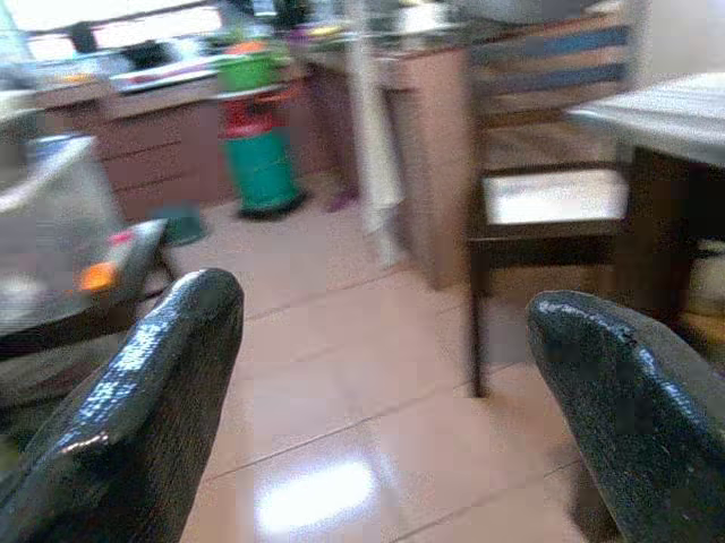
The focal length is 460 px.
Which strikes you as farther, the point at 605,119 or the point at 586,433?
the point at 605,119

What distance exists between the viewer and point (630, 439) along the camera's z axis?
0.230ft

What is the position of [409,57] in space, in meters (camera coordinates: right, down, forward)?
(0.099, -0.490, 1.060)

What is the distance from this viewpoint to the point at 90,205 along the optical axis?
3.367 ft

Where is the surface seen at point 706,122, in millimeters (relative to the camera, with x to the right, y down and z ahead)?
(282, -123, 383)

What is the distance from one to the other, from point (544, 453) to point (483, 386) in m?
0.188

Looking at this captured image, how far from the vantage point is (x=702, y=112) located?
40.5 cm

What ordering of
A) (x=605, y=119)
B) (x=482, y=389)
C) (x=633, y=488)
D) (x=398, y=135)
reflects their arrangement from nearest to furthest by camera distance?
(x=633, y=488) → (x=605, y=119) → (x=482, y=389) → (x=398, y=135)

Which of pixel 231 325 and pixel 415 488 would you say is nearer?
pixel 231 325

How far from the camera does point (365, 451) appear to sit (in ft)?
3.364

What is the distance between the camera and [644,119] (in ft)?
1.366

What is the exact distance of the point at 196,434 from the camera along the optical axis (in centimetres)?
7.4

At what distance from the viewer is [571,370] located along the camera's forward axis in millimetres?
88

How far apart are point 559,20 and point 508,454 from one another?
95.5cm

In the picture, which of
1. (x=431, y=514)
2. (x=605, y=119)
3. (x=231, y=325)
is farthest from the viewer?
(x=431, y=514)

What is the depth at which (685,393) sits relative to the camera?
0.062m

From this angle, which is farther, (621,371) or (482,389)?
(482,389)

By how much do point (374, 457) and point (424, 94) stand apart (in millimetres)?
851

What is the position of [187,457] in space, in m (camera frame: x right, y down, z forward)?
(-0.028, 0.029, 0.071)

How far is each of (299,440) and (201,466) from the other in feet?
3.527

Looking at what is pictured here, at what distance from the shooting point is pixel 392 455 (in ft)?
3.310

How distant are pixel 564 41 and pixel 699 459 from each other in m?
1.136
